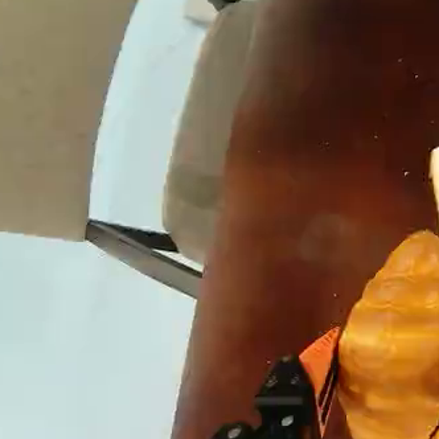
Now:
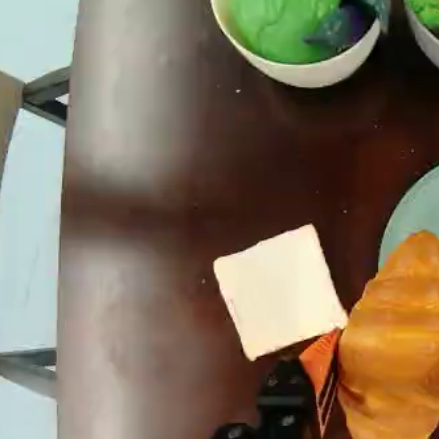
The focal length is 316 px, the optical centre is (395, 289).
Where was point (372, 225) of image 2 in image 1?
out of view
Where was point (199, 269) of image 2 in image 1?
[401, 157]
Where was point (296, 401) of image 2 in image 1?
on the gripper
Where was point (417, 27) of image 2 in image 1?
out of view
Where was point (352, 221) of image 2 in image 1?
out of view
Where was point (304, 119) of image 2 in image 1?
out of view
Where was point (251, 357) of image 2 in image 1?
out of view
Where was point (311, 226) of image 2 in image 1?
out of view
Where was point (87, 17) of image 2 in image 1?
out of view
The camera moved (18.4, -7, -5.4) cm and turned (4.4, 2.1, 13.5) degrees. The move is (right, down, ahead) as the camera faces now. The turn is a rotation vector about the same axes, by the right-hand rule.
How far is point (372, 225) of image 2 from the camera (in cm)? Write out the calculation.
In image 1: out of view, so can't triangulate
Depth by eye ≈ 34.6 cm
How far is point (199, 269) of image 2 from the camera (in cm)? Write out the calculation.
In image 1: (401, 157)
Lens distortion: small
Corrected for the turn = (401, 157) rotated by (-4.4, -2.1, -13.5) degrees = (362, 188)
Shift in x = 362 − 199 = 163 px
Pixels from centre = 362 − 395 = -33 px
Depth = (focal length × move right − pixels from centre × move ahead) ÷ shift = (316 × 18.4 − (-33) × (-5.4)) ÷ 163 = (5814.4 − 178.2) ÷ 163 = 5636.2 ÷ 163 = 34.6 cm
